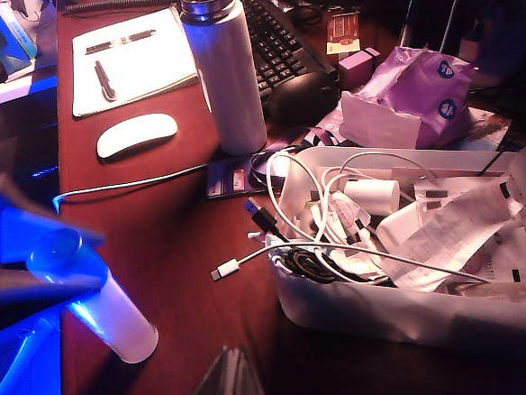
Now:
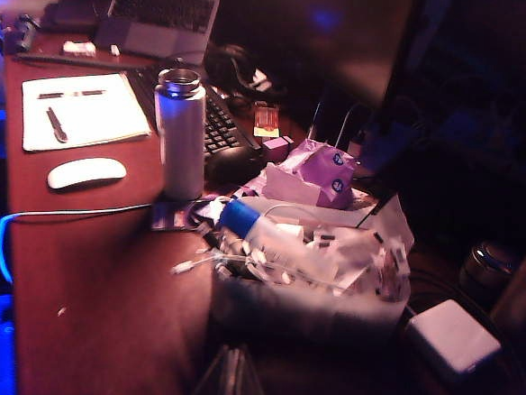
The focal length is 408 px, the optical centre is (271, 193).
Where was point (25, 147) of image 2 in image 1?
[75, 112]
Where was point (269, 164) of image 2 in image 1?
[345, 94]
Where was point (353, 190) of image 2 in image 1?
[471, 110]
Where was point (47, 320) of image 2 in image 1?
hidden
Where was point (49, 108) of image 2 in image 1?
[97, 63]
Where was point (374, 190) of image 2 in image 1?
[503, 106]
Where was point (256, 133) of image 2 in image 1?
[329, 51]
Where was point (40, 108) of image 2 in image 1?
[88, 65]
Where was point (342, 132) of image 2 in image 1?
[449, 27]
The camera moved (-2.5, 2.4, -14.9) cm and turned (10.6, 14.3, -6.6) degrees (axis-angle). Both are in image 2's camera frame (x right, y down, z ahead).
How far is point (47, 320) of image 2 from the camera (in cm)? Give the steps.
In image 1: hidden, so can't triangulate
Depth: about 46.5 cm
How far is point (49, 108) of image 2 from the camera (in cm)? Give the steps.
In image 1: (97, 63)
Lens distortion: small
With the camera's turn undone = (97, 63) rotated by (-10.6, -14.3, 6.6) degrees = (-13, 103)
Shift in x = -13 - 49 = -62 px
Pixels from centre = -13 - 271 = -284 px
Depth = (focal length * move right - pixels from centre * move ahead) / shift = (408 * (-2.5) - (-284) * (-14.9)) / (-62) = (-1020 - 4231.6) / (-62) = -5251.6 / (-62) = 84.7 cm
